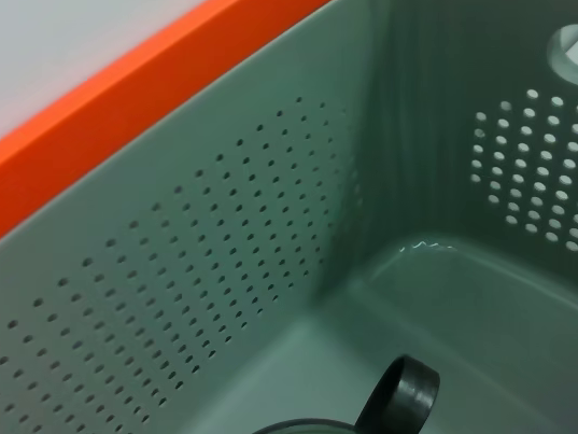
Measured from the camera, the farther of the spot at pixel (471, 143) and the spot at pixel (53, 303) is the spot at pixel (471, 143).
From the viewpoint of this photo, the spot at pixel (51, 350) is 23.4 cm away.
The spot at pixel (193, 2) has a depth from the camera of 21.2 cm.
